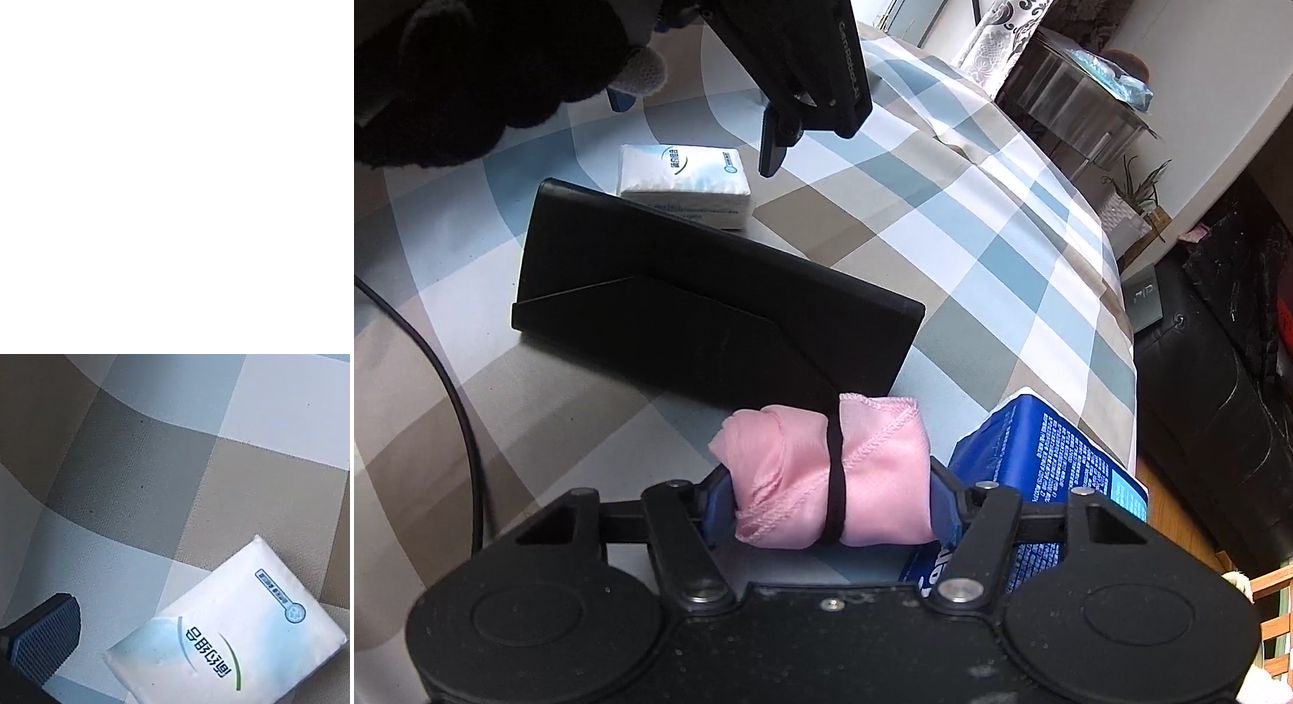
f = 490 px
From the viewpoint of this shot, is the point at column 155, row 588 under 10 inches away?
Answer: Yes.
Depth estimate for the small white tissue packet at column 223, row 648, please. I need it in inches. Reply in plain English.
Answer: That's 6.4 inches.
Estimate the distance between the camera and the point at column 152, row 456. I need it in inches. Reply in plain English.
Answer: It's about 8.7 inches away.
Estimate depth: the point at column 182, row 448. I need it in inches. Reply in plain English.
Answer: I'd estimate 8.7 inches.
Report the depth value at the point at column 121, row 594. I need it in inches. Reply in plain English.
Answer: About 8.0 inches from the camera.
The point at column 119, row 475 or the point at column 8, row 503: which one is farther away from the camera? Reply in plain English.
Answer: The point at column 119, row 475 is the more distant one.
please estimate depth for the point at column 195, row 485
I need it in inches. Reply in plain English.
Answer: It's about 8.5 inches away.
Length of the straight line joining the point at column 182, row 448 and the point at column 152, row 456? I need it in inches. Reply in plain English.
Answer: approx 0.6 inches
